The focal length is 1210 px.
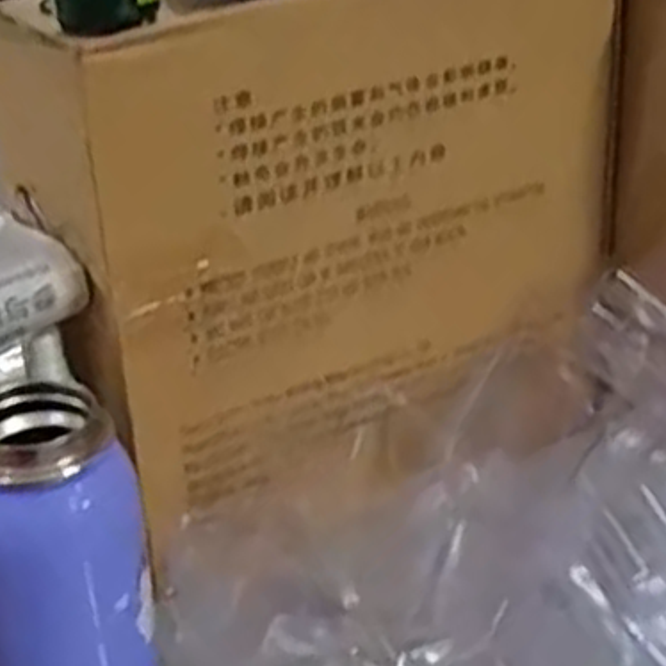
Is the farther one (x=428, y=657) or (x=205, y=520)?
(x=205, y=520)

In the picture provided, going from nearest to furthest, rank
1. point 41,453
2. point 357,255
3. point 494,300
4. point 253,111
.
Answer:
point 41,453
point 253,111
point 357,255
point 494,300

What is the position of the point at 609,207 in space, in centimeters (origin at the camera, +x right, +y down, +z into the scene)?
(14.5, -6.6, 64.5)

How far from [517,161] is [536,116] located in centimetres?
2.3

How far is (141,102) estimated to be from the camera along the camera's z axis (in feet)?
1.556

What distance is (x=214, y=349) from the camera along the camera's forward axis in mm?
544

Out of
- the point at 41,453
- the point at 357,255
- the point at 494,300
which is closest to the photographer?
the point at 41,453

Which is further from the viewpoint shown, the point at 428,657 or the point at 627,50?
the point at 627,50

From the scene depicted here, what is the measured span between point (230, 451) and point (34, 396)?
0.403ft

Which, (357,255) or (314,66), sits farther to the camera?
(357,255)

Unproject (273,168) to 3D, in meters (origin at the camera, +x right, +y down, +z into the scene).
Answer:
(-0.026, -0.072, 0.523)

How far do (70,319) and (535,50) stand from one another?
0.253 meters

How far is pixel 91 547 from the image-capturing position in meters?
0.456

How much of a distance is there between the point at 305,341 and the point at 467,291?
95 mm

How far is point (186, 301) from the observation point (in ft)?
1.730

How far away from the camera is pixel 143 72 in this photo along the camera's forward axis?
18.44 inches

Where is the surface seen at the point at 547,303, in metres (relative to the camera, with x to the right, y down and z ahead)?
(0.113, -0.016, 0.646)

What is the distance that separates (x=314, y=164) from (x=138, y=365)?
0.388 feet

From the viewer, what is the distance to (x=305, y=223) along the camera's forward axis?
1.783ft

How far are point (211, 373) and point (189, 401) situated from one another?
1.6cm

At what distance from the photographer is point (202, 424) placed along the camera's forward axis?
0.554m

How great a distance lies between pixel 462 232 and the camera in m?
0.597

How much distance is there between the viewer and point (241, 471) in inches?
22.82
